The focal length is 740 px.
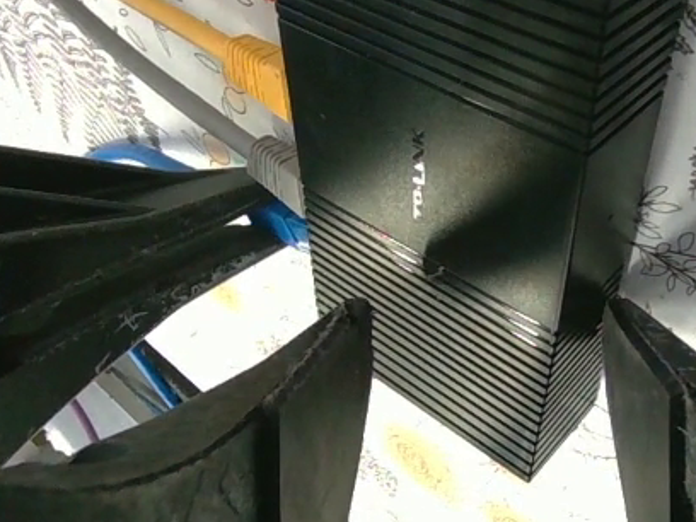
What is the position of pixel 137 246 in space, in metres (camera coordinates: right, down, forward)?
(-0.048, -0.004, 0.186)

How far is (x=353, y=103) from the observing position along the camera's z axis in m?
0.117

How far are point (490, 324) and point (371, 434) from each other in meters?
0.167

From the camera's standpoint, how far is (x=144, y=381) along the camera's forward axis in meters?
0.478

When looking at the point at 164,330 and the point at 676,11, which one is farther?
the point at 164,330

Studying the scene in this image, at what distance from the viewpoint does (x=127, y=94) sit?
0.882ft

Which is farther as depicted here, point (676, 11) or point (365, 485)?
point (365, 485)

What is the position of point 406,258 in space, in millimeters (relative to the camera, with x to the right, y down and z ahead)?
(11, -1, 133)

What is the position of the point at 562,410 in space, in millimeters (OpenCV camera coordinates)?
(43, 30, 144)

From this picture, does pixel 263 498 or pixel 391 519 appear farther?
pixel 391 519

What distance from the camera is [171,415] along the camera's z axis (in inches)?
3.65

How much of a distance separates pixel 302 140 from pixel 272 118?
0.077 metres

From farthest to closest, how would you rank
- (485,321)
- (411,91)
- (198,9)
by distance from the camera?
1. (198,9)
2. (485,321)
3. (411,91)

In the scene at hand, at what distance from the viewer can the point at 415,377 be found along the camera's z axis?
158 mm

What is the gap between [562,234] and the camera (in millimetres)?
103

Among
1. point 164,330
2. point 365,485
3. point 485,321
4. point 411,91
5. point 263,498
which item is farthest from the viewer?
point 164,330

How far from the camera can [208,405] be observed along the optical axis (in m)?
0.097

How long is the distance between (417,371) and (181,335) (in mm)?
245

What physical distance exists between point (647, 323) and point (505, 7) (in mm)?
60

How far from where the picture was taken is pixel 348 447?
12.9 cm

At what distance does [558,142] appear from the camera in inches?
3.69

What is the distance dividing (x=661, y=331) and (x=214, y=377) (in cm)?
30.0

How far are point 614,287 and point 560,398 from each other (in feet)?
0.079
